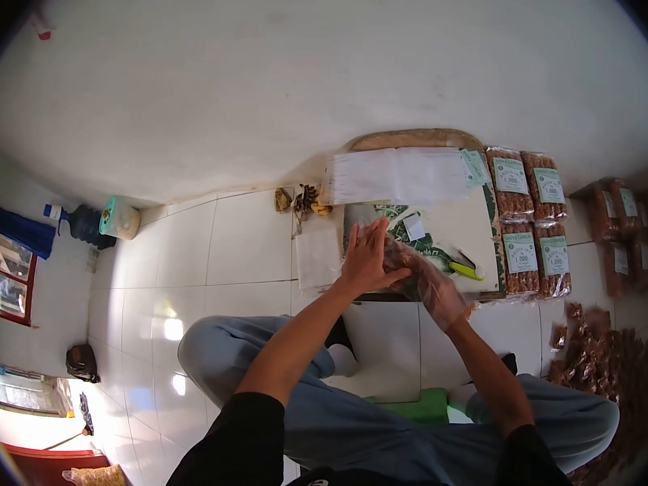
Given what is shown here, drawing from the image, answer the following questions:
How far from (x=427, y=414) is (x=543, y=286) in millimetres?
430

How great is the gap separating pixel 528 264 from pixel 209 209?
48.11 inches

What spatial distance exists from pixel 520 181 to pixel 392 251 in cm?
40.6

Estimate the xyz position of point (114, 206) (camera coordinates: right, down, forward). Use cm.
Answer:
(-134.9, -25.0, 116.3)

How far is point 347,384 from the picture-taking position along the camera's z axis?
0.66 metres

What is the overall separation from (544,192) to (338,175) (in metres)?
0.57

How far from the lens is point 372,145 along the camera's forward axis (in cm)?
61.8

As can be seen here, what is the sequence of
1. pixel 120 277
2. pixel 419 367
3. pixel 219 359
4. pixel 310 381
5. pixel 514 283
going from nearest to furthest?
pixel 219 359 < pixel 310 381 < pixel 514 283 < pixel 419 367 < pixel 120 277

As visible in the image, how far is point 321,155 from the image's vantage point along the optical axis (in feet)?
2.35

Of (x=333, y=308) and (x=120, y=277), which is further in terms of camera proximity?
(x=120, y=277)

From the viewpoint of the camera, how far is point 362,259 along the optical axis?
514mm

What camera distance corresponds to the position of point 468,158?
54.7cm

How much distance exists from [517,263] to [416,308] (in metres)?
0.31

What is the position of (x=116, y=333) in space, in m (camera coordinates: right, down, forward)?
(-1.281, 0.538, 1.046)

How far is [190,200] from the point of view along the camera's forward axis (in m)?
1.13

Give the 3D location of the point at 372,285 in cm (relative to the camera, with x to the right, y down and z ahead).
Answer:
(10.0, 8.6, 49.9)

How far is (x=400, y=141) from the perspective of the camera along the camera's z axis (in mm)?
594

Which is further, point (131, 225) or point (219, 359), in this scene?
point (131, 225)

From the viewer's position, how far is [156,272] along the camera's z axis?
1061 millimetres

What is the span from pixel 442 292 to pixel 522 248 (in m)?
0.29

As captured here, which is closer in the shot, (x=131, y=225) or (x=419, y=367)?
(x=419, y=367)

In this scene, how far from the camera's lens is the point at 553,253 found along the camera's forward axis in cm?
43.4

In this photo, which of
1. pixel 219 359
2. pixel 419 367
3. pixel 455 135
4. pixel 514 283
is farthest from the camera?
pixel 419 367
